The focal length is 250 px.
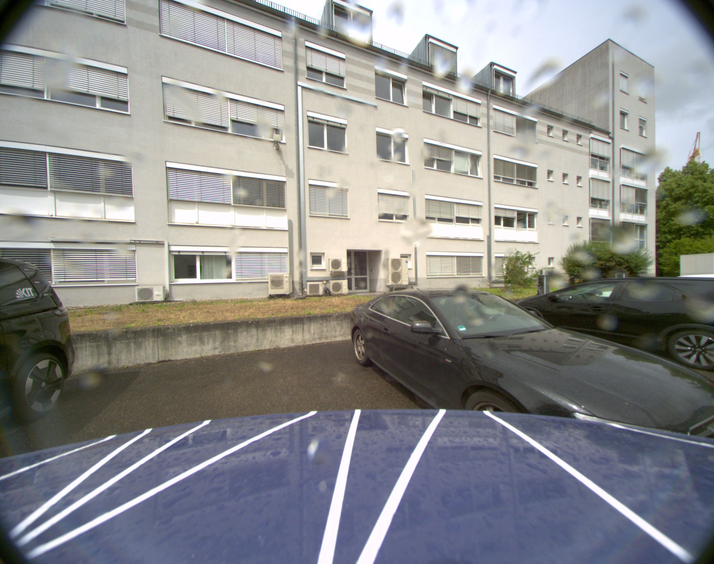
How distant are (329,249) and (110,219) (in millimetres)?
7820

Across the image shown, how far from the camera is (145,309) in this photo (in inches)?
328

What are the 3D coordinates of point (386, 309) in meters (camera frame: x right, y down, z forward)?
(0.44, 0.38, 3.92)

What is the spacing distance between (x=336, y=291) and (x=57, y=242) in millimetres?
9377

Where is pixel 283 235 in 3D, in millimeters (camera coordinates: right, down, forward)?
(-3193, -2096, 10710)

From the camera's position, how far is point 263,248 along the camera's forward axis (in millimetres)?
10397

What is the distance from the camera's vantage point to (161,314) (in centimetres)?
755

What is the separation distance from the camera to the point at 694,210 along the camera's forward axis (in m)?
26.3

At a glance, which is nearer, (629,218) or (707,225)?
(629,218)

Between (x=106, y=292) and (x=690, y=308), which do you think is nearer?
(x=690, y=308)

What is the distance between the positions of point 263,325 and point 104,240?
747cm

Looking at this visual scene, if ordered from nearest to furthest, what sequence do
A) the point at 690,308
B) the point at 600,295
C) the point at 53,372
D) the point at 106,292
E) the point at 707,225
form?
the point at 53,372 < the point at 690,308 < the point at 600,295 < the point at 106,292 < the point at 707,225

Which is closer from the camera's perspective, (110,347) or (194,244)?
(110,347)

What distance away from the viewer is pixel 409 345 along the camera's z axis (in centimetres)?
268

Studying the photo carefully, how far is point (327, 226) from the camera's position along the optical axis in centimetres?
1140

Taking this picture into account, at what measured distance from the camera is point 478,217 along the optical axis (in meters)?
15.0

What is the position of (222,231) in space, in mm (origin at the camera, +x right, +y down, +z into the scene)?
(-5339, -2081, 9815)

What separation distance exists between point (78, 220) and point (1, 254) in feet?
7.00

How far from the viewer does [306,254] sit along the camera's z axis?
1106 cm

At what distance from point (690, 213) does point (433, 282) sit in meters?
34.2

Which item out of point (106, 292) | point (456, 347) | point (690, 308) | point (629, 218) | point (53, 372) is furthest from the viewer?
point (629, 218)

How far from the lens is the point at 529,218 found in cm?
1688

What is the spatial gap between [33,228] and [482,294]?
16.4 m
